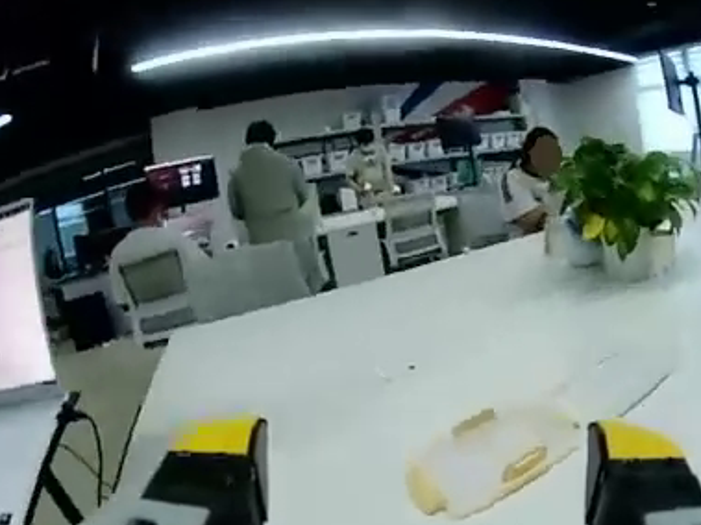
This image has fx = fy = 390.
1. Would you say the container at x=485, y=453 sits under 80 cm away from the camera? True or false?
True
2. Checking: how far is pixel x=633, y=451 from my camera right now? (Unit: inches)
2.8 in
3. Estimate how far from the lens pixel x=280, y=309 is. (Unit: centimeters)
115.5 cm
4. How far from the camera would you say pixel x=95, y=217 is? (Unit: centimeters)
455.7 cm
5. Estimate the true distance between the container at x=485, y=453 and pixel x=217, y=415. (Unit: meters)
0.441 m
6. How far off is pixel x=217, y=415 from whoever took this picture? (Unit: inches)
23.8 in
